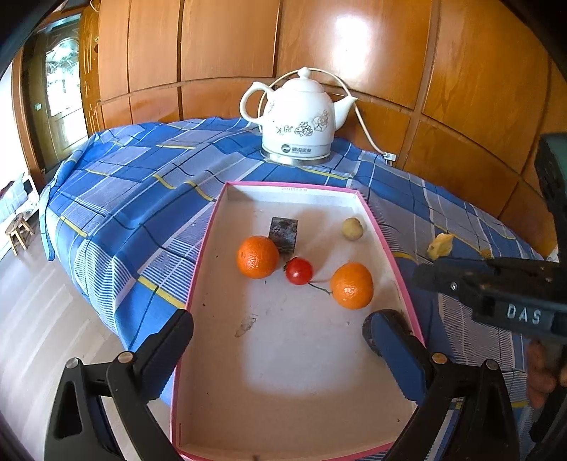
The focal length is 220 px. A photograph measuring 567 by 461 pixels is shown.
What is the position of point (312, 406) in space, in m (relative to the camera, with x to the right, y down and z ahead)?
(0.022, 0.118, 0.130)

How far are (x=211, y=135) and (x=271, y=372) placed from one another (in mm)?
572

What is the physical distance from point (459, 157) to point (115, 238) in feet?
2.444

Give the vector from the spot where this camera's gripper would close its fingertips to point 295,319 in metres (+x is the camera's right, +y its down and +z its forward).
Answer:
(0.012, 0.028, 0.052)

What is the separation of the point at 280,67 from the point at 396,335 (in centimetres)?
64.0

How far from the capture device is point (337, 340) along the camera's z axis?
170 millimetres

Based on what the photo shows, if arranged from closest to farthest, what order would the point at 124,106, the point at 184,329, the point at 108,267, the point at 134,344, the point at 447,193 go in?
1. the point at 184,329
2. the point at 134,344
3. the point at 108,267
4. the point at 447,193
5. the point at 124,106

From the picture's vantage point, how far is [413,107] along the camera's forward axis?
0.380m

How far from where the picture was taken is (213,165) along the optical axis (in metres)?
0.358

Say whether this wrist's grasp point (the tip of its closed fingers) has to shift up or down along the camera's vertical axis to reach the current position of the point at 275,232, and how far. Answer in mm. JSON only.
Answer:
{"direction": "up", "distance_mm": 49}

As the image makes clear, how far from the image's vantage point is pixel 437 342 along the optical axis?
155 millimetres

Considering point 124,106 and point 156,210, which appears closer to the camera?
point 156,210

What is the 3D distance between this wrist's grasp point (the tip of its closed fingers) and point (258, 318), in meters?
0.059

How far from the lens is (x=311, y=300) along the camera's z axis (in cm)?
19.6

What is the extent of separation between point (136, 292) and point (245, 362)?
134mm

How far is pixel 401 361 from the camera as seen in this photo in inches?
2.84

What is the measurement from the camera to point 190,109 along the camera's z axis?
0.622 meters

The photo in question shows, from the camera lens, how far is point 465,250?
0.286m

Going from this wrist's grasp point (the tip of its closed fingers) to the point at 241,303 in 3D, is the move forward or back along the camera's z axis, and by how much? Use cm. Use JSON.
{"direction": "forward", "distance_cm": 5.8}

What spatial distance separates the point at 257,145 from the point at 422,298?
43.4cm

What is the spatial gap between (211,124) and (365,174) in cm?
50.9

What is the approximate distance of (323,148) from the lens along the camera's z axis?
1.290 feet

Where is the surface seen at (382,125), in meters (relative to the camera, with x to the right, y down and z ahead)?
(0.256, -0.312, 0.449)

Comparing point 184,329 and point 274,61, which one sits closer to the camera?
point 184,329

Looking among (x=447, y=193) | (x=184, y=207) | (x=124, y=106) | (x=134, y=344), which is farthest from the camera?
(x=124, y=106)

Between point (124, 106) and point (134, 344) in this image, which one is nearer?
point (134, 344)

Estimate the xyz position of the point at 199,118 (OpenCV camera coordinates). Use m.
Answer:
(-0.293, -0.458, 0.640)
